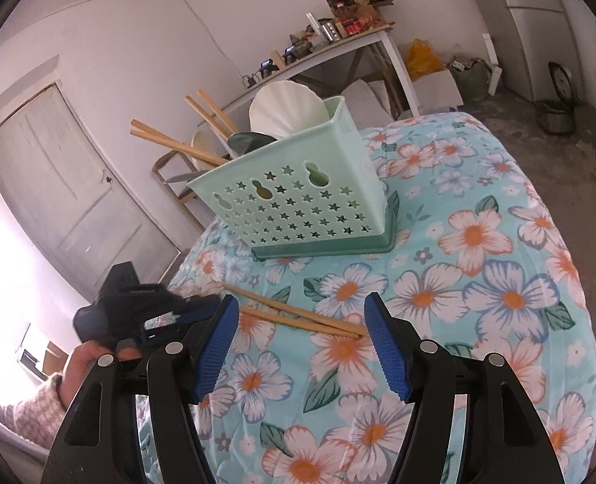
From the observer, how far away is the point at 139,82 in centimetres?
130.7

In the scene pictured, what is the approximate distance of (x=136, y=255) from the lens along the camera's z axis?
1.532 metres

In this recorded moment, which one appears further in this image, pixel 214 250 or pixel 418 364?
pixel 214 250

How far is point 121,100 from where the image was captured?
4.006ft

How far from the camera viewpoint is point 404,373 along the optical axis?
0.066 metres

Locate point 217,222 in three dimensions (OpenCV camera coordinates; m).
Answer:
(-0.166, -0.040, 0.485)

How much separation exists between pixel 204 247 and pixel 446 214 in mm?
381

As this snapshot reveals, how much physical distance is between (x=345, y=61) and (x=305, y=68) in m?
0.989

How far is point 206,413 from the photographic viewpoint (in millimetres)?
177

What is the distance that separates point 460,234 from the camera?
181mm

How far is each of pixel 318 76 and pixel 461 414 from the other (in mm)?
2202

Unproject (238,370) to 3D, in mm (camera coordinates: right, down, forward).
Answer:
(-55, 118, 199)

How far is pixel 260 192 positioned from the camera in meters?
0.211

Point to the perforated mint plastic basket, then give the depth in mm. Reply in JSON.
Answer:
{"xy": [296, 200], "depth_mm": 204}

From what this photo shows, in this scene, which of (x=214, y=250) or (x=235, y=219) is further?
(x=214, y=250)

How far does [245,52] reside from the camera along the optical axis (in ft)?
6.072

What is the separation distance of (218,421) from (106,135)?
1850 mm

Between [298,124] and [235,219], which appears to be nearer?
[298,124]
